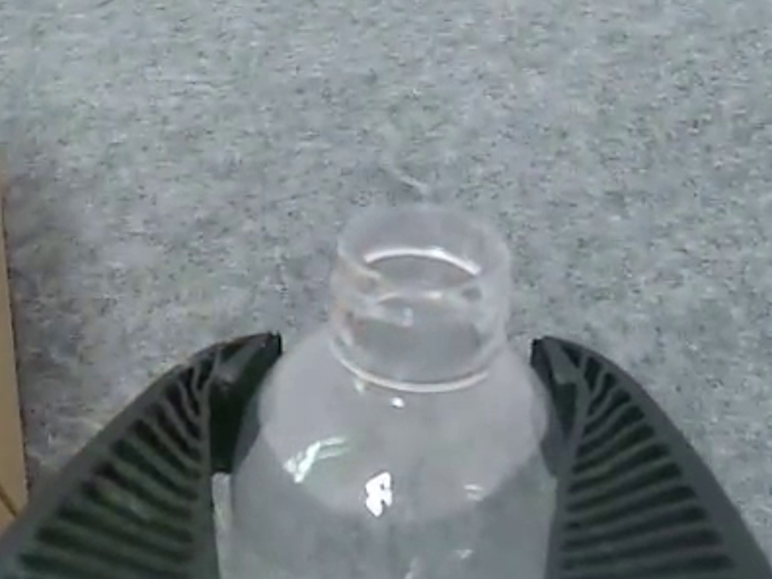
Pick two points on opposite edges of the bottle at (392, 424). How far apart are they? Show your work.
True span ≈ 4.0 cm
Edges: (244, 424), (548, 424)
Apparent span = 548 - 244 = 304 px
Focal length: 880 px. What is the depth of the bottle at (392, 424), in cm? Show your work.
Distance from the camera = focal length * true span / apparent span = 880 * 4.0 / 304 = 11.6 cm
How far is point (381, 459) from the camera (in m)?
0.11
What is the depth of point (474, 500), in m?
0.11
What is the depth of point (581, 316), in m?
0.30
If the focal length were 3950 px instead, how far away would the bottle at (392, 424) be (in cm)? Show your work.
Distance from the camera = focal length * true span / apparent span = 3950 * 4.0 / 304 = 52.0 cm
